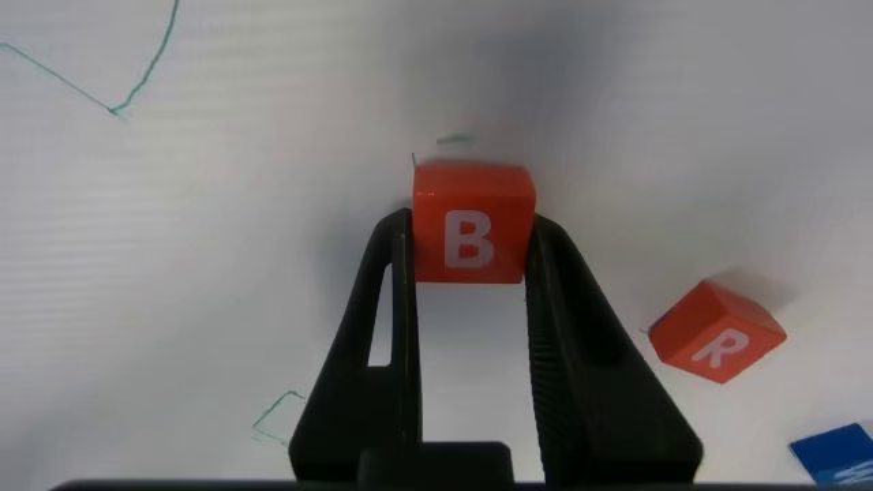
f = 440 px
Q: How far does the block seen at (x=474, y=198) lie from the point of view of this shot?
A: Around 110 millimetres
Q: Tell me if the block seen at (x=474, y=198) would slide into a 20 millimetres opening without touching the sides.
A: No
